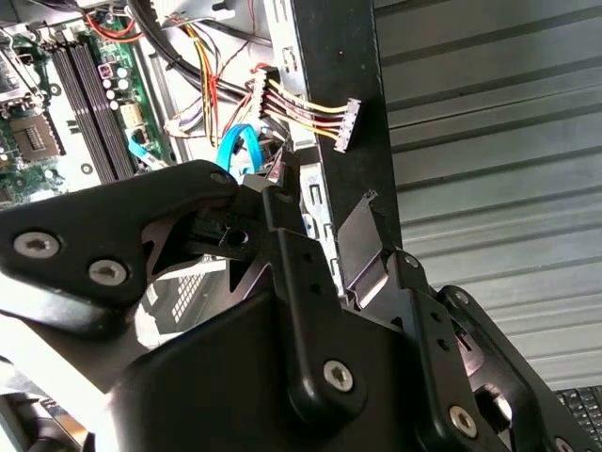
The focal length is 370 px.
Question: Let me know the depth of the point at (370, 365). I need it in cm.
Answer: About 7.8cm.

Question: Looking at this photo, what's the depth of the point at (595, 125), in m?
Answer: The camera is 0.341m from the point at (595, 125).

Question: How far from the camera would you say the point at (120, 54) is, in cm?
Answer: The depth is 32.3cm.

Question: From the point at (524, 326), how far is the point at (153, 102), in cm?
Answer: roughly 46.5cm

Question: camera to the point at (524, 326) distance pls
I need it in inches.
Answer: The camera is 16.8in from the point at (524, 326).

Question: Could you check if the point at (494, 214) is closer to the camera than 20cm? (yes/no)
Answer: no

